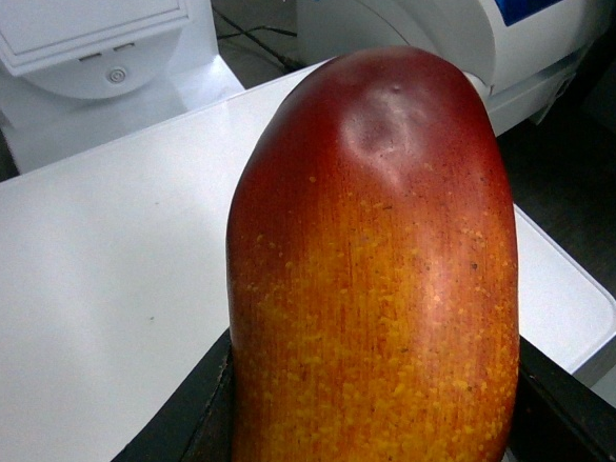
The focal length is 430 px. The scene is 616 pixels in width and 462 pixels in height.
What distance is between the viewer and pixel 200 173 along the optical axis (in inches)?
10.54

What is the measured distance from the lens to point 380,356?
0.214 feet

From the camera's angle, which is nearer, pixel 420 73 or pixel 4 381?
pixel 420 73

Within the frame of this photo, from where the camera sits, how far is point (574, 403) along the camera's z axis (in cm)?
6.9

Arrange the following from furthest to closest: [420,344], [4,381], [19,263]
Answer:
1. [19,263]
2. [4,381]
3. [420,344]

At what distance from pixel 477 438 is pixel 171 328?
0.576 feet

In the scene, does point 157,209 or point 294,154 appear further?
point 157,209

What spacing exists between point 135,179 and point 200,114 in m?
0.066

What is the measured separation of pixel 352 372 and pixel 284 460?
0.062ft

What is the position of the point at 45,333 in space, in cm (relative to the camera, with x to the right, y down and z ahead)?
(-12.9, 5.0, 21.1)

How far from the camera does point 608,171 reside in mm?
406

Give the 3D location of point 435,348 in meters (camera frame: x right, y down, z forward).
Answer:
(0.020, 0.018, 0.065)

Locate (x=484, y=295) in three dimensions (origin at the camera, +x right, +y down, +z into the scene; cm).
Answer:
(2.9, 1.1, 6.9)

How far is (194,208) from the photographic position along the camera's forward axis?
25.3cm

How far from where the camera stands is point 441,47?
28.3 cm

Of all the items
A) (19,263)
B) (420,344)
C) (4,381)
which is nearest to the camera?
(420,344)

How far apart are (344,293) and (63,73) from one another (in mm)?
316

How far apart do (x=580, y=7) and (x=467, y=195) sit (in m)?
0.350

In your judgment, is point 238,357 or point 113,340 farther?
point 113,340

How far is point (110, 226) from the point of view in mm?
245

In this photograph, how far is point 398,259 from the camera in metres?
0.067

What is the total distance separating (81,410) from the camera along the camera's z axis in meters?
0.192

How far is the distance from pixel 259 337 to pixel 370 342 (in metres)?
0.019
